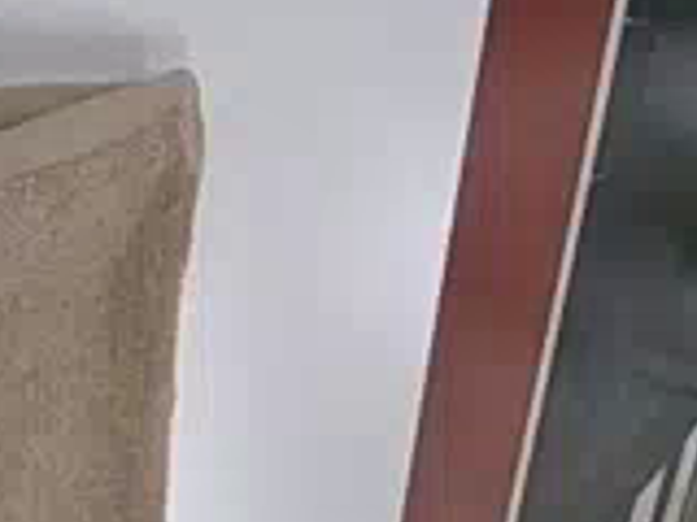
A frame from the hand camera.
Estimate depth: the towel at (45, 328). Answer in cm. Roughly 29.7 cm
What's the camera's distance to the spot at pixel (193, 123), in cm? Roughly 30.9 cm
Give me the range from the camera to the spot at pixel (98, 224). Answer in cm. Roughly 29.5 cm
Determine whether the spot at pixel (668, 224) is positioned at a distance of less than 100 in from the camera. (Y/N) N
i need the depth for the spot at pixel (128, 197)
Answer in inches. Roughly 11.8 in
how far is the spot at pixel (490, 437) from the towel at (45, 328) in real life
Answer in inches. Roughly 114.5 in
